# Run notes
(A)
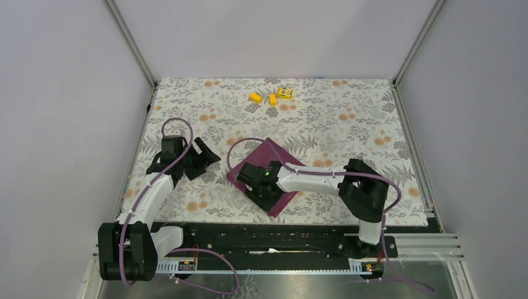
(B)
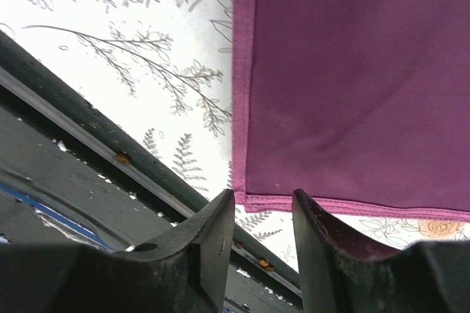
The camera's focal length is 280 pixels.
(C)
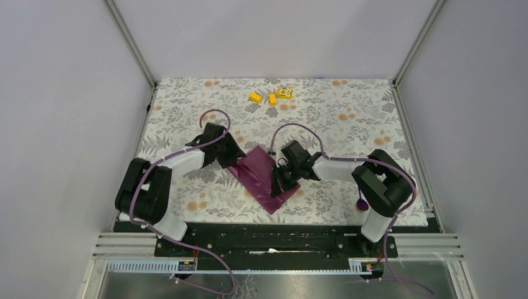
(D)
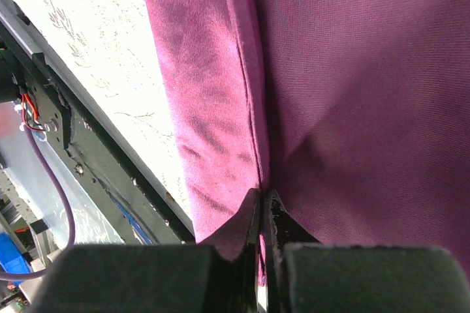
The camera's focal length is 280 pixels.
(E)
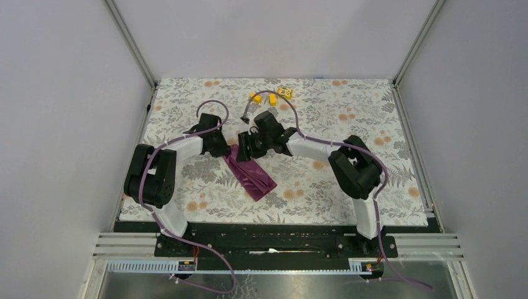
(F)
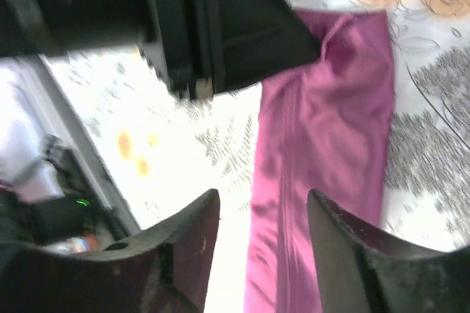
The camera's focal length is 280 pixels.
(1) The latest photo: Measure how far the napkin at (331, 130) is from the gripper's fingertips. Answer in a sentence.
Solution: The distance separating the napkin at (331, 130) from the fingertips is 6.8 cm.
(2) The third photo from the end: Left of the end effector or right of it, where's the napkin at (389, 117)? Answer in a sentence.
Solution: Relative to the end effector, the napkin at (389, 117) falls on the right.
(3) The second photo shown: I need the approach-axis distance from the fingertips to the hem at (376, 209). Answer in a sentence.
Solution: Moving straight along its axis, the tool tip reaches the level of the hem at (376, 209) after 1.1 cm.
